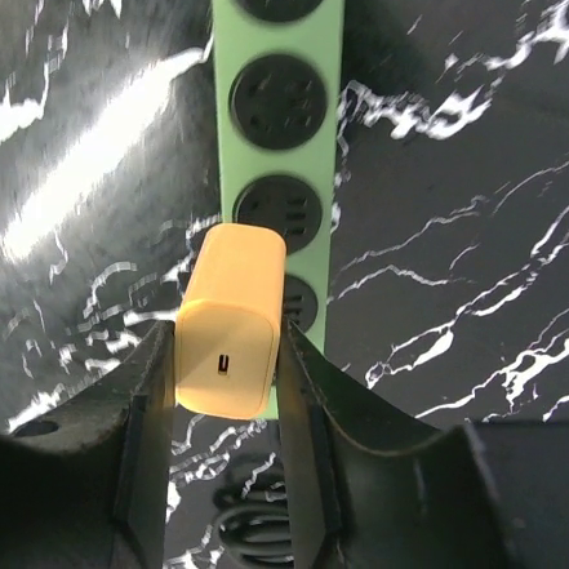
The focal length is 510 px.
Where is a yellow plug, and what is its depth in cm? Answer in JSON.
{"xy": [229, 323], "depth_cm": 12.4}
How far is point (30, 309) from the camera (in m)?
0.26
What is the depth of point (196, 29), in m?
0.20
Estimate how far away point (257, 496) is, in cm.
32.1
